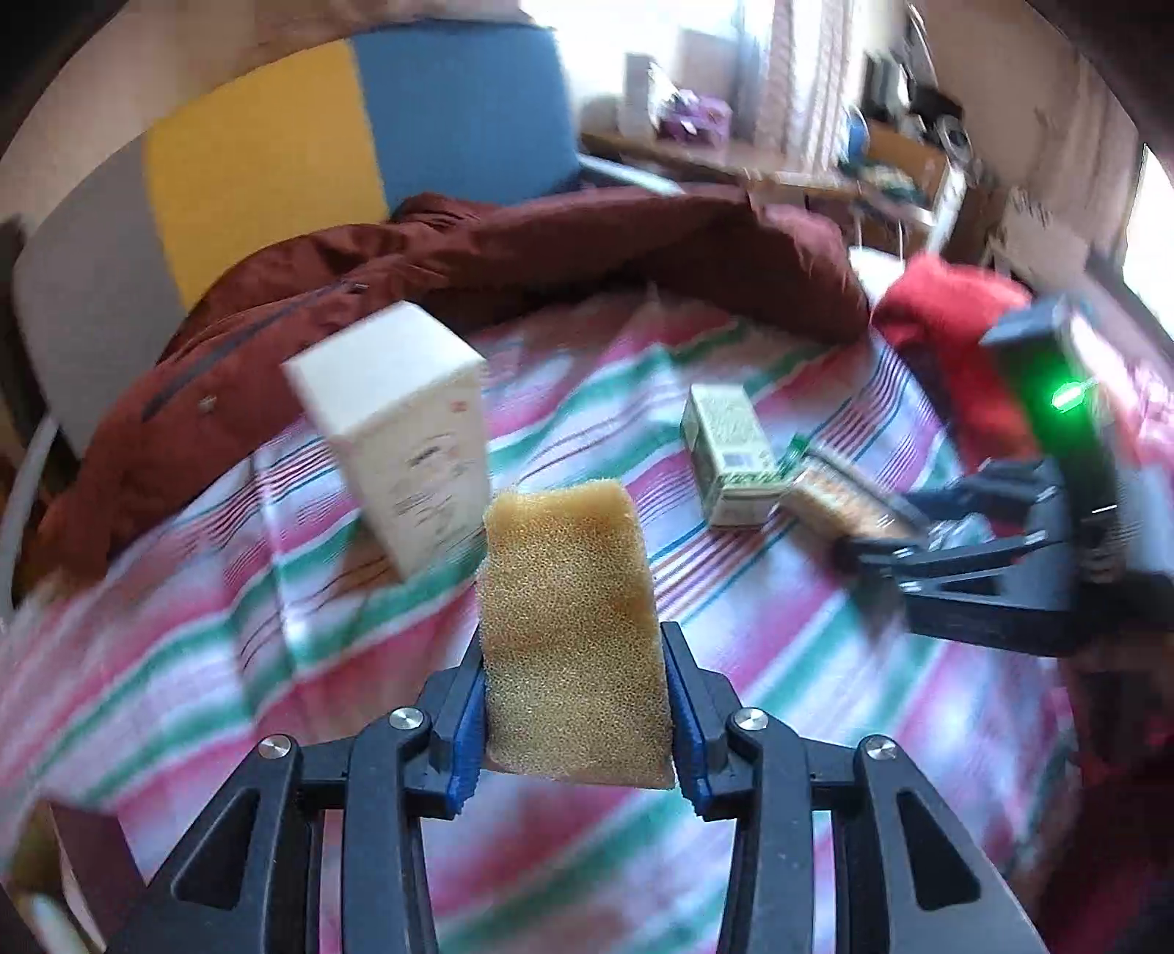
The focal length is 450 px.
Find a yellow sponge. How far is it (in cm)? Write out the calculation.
Position in the image: (577, 700)
Endpoints: (481, 643), (658, 633)
Size in pixels = √((658 − 481)² + (643 − 633)²) = 177 px
Real size ≈ 4.0 cm
Depth = focal length × real size ÷ size in pixels = 450 × 4.0 ÷ 177 = 10.2 cm
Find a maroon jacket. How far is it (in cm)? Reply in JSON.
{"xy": [475, 263], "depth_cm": 25.3}
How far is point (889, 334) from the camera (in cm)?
28.3
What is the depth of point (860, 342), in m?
0.30
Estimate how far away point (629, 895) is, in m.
0.12
